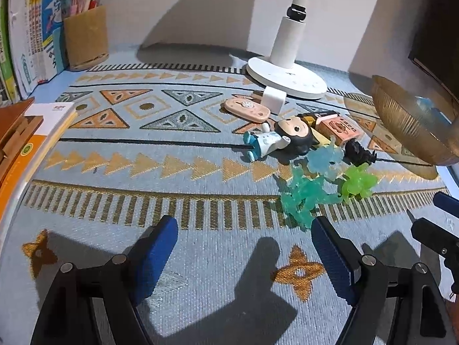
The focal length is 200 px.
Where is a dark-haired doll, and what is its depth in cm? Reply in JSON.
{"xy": [291, 134], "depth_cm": 18.3}
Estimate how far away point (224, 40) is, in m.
0.382
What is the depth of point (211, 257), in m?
0.124
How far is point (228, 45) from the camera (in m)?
0.391
